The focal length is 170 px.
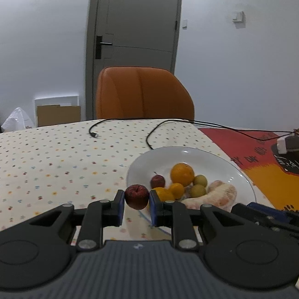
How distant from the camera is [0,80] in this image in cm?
109.2

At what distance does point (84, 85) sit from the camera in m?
1.459

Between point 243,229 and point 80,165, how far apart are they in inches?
11.84

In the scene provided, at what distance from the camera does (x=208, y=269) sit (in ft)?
0.146

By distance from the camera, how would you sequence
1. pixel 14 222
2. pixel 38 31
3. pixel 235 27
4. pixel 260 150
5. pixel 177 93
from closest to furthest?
pixel 14 222 < pixel 260 150 < pixel 177 93 < pixel 235 27 < pixel 38 31

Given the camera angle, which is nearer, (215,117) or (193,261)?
(193,261)

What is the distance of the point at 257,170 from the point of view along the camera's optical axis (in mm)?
376

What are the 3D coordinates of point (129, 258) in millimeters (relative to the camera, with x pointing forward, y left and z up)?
(51, 7, -38)

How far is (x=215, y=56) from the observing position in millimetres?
1063

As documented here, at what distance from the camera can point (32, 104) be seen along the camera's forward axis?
1.355 metres

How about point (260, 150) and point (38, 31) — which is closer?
point (260, 150)

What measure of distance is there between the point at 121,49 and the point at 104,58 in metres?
0.182

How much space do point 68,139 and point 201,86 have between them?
3.940 feet

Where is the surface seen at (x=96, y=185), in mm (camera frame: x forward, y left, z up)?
(266, 86, -60)

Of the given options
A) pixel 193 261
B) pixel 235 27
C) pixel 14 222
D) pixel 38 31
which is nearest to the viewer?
pixel 193 261

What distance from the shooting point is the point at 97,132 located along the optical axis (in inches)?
17.02

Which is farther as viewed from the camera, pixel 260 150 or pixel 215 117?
pixel 215 117

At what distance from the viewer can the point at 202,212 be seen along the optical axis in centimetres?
9.2

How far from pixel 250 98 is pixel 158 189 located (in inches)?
36.45

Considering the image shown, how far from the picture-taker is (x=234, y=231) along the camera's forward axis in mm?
64

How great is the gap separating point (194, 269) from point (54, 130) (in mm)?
478

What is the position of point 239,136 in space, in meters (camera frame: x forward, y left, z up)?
(0.528, -0.309, 0.043)
